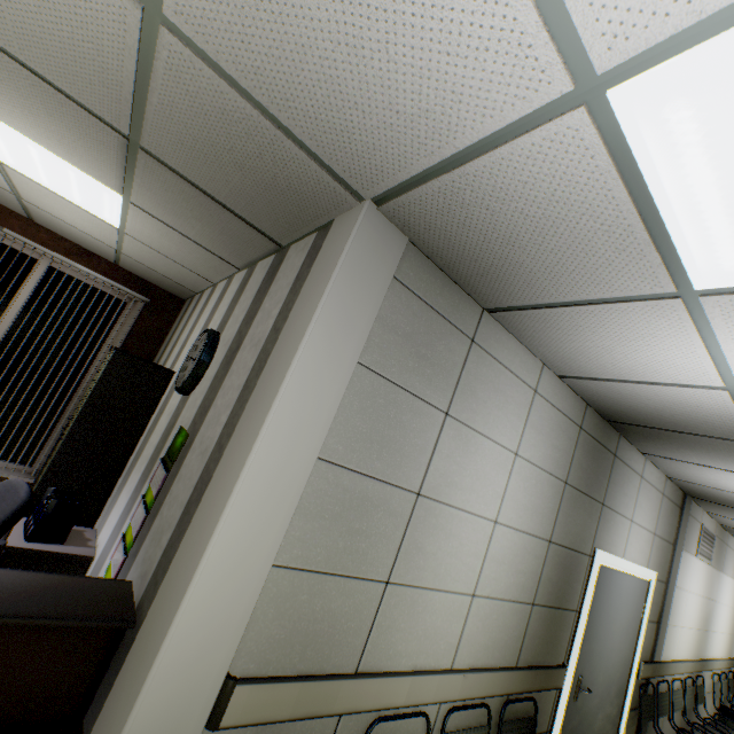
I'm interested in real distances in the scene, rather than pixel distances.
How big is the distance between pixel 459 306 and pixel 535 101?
4.00 ft

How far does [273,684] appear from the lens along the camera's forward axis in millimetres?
1568

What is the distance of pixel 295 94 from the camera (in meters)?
1.33

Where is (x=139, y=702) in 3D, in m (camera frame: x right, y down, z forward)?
(-0.80, 1.19, 1.30)

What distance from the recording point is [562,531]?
10.1 feet

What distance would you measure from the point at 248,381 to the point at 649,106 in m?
1.87

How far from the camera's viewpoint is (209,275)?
3965mm

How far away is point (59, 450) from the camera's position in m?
3.12

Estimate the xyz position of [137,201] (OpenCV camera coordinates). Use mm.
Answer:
(-1761, -1269, 2811)

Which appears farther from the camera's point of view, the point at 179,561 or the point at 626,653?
the point at 626,653

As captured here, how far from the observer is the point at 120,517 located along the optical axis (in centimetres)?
279

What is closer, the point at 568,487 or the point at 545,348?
the point at 545,348

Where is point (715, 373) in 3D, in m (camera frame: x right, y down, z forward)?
(1.86, 0.03, 1.96)

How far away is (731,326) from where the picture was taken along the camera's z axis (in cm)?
158

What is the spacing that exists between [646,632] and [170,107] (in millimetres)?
6673

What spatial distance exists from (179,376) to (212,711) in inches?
91.4

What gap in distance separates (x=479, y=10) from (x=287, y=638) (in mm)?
2305

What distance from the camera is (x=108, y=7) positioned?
4.22 feet

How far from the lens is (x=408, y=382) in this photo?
199 cm

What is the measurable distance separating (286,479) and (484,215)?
1394 millimetres

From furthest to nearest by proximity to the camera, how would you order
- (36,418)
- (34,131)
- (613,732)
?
(36,418)
(613,732)
(34,131)

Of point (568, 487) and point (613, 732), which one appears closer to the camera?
point (568, 487)

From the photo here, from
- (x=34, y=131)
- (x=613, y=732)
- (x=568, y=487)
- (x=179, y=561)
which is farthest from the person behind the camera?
(x=613, y=732)
